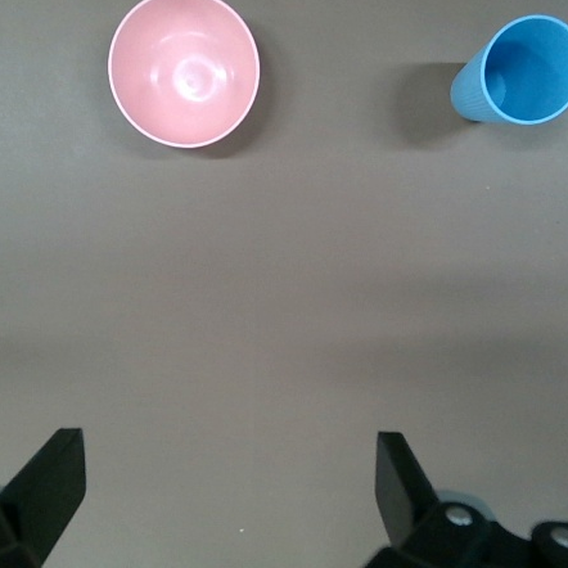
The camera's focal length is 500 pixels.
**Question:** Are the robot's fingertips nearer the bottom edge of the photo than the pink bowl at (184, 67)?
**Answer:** Yes.

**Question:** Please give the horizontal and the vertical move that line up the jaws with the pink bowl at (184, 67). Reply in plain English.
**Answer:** 67 millimetres to the left and 210 millimetres up, then it's aligned.

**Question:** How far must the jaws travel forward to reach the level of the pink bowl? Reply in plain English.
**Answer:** Around 343 millimetres forward.

